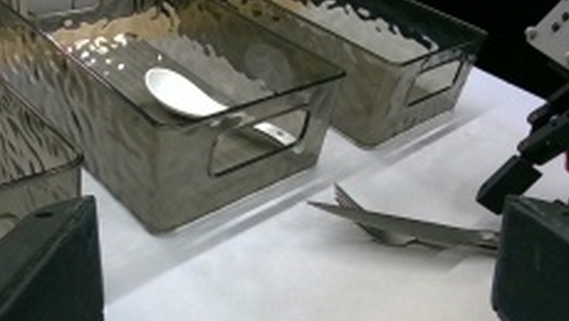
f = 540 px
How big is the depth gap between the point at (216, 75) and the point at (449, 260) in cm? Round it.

12 centimeters

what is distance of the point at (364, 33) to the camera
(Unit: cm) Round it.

59 centimeters

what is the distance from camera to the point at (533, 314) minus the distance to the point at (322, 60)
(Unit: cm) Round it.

-29 centimeters

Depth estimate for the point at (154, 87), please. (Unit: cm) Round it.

41 centimeters

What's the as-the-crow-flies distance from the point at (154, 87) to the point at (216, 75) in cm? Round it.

7 centimeters

